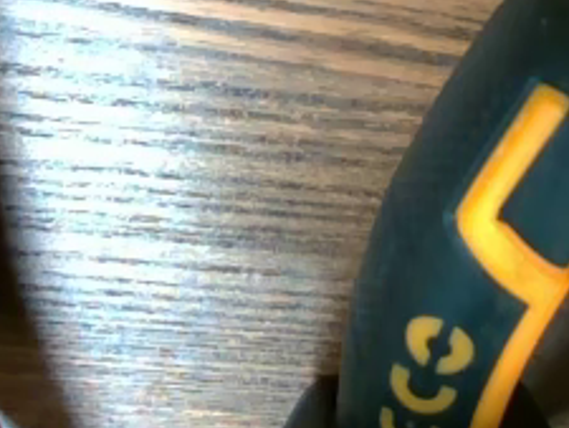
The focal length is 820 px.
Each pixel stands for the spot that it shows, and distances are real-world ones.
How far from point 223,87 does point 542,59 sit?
3.2 centimetres

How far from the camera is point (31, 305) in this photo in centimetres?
9.6

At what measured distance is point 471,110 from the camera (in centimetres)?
5.9

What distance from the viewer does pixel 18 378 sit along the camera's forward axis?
0.103 metres

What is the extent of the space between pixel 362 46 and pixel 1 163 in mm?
37

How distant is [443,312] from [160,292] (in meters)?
0.037

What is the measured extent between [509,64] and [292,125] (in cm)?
2.6

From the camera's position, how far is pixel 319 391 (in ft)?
0.297

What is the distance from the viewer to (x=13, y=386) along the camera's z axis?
10.4cm

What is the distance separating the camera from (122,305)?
0.094 meters

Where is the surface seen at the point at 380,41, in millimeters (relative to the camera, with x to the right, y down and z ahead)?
(9, -15, 71)

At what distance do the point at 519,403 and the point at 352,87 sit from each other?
3.7 cm

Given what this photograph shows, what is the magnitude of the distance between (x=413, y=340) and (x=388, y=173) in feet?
0.061

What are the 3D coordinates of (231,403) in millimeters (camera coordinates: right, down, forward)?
(-6, 22, 102)

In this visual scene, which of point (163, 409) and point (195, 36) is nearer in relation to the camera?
point (195, 36)

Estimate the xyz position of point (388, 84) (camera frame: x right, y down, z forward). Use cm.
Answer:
(1.0, -1.2, 7.4)

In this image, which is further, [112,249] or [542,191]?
[112,249]

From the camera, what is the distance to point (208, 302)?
0.092 meters

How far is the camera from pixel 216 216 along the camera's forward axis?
8.5 centimetres

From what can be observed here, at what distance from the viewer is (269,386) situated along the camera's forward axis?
0.325 feet
